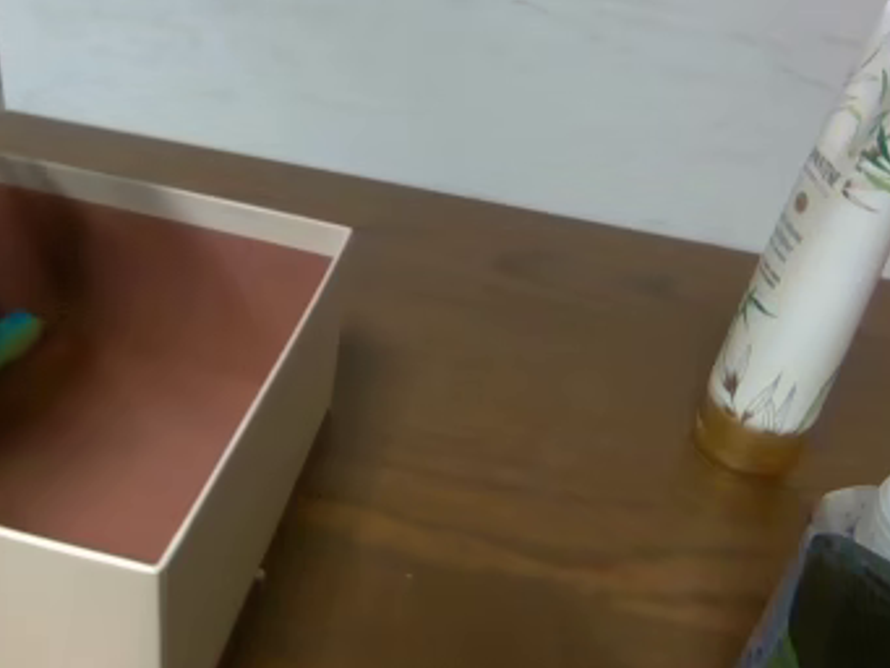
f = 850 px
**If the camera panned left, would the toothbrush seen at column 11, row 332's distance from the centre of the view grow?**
no

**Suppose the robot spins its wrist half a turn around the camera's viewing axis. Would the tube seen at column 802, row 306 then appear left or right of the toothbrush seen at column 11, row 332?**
left

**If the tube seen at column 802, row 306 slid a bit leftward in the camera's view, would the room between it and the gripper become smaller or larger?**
smaller

